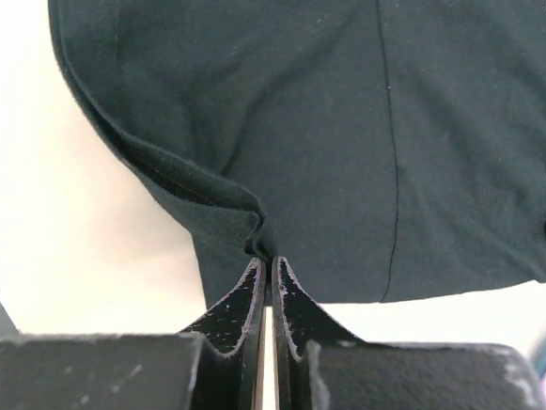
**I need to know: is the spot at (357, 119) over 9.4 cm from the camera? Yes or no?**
yes

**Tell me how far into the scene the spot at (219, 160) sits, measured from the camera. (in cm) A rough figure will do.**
19 cm

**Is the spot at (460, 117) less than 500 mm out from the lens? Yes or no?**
yes

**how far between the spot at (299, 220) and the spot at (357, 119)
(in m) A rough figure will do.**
0.07 m

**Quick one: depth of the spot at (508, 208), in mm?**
265 mm

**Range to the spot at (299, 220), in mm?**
216 mm

